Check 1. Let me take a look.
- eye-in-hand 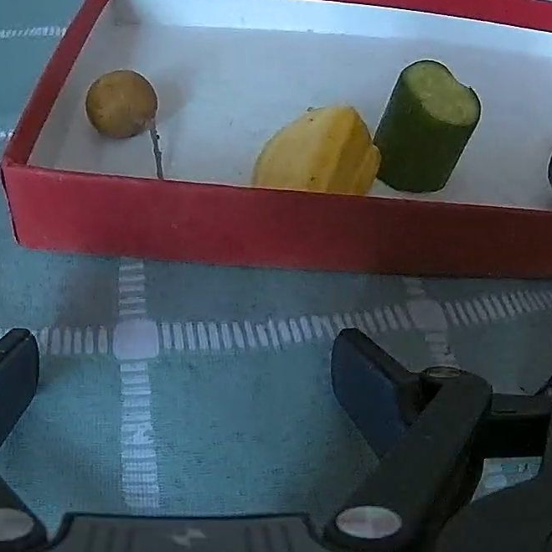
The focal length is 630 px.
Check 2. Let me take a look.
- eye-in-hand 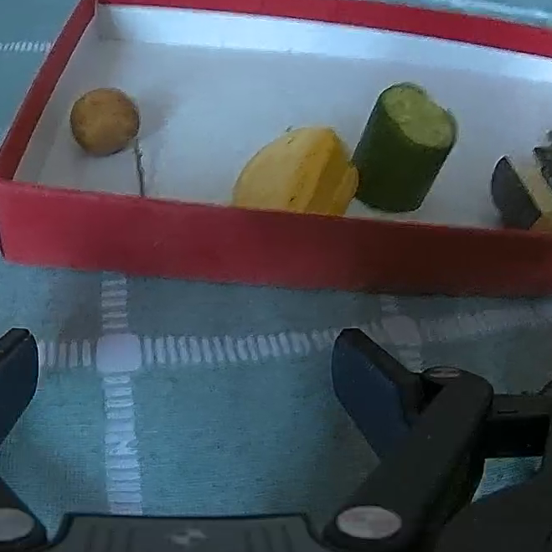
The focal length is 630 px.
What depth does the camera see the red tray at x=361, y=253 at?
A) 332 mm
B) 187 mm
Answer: B
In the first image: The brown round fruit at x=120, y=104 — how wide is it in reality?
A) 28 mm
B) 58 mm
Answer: A
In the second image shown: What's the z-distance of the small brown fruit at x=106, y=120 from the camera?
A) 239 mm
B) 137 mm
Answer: A
